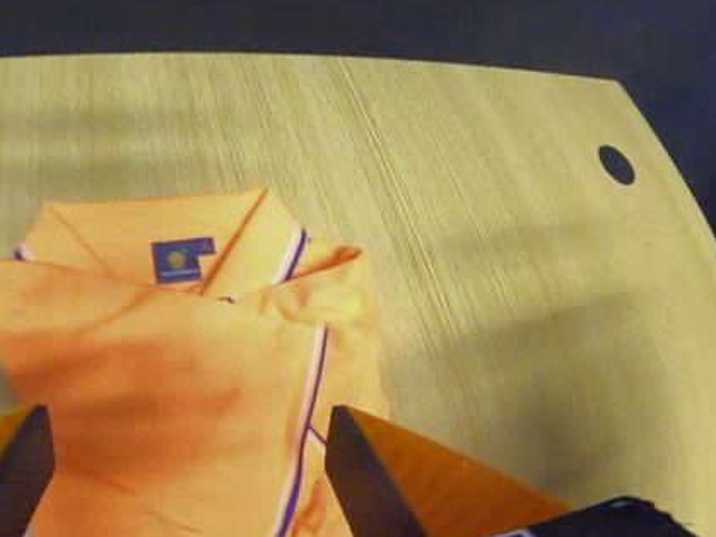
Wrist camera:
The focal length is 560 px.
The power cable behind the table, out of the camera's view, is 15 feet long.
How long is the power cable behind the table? The power cable is 15 feet long.
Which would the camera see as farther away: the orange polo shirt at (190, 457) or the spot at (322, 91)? the spot at (322, 91)
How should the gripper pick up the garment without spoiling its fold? Grip through all the folded layers gently and lift slowly, keeping it level.
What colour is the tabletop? Light tan wood colour
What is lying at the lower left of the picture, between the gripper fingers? A folded collared shirt
